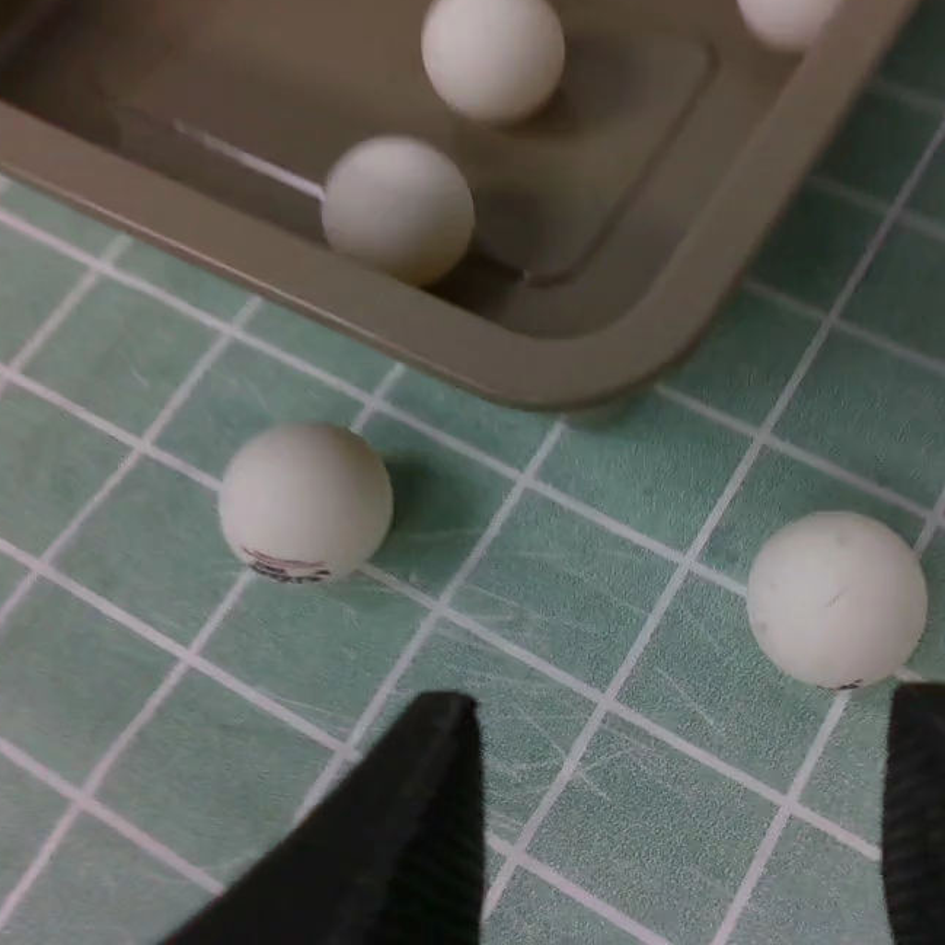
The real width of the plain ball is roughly 0.04 metres.
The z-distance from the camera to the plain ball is 0.26 metres.
